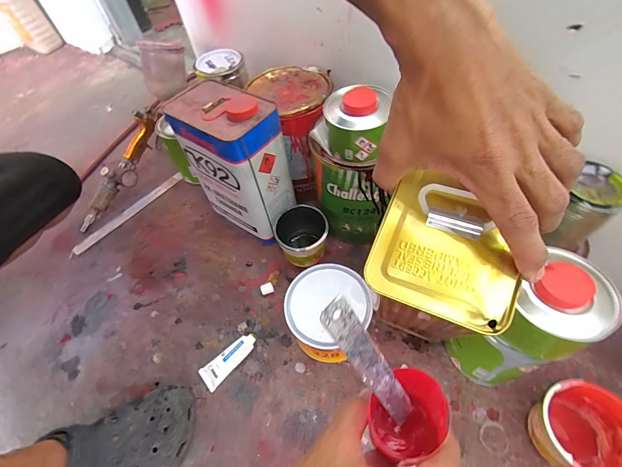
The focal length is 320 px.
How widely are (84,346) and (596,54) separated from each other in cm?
80.6

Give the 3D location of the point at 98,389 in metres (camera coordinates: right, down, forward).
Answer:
(-0.330, 0.241, 0.492)

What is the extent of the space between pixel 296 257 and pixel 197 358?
0.739 ft

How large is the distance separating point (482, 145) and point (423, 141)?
1.46 inches

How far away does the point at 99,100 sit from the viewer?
3.519ft

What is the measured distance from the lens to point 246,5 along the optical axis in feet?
2.073

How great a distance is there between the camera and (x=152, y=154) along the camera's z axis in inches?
32.44

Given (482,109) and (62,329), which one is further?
(62,329)

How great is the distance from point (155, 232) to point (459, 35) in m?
0.663

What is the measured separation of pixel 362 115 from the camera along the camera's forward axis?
427mm

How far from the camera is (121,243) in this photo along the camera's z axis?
0.675 m

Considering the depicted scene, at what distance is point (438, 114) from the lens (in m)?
0.203

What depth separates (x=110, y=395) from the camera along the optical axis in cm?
48.6

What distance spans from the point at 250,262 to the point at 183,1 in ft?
2.295

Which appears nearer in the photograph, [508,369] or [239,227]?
[508,369]

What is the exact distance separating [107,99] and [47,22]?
68.8 centimetres

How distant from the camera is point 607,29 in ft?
1.023

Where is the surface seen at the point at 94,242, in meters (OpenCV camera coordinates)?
(-0.466, 0.019, 0.682)

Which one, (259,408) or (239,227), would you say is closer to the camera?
(259,408)

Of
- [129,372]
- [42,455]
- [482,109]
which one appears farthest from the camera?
[129,372]

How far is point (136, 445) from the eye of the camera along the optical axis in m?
0.401

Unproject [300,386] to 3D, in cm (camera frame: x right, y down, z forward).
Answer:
(-1.5, 22.5, 46.7)

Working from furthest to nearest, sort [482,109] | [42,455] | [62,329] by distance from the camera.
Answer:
[62,329], [42,455], [482,109]
